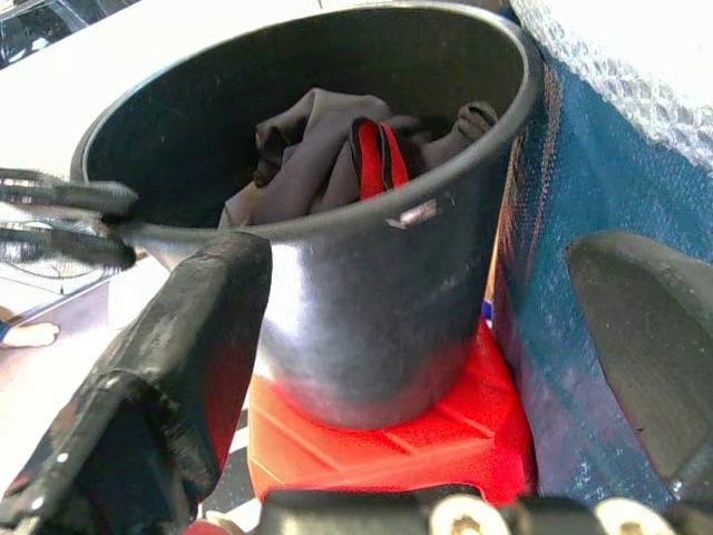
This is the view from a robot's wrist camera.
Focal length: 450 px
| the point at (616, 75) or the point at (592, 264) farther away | point at (616, 75) |
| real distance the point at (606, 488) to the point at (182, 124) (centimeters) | 42.0 |
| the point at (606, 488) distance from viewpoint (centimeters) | 28.8 |
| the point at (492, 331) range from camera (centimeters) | 44.7 |
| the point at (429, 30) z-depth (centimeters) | 35.6 |
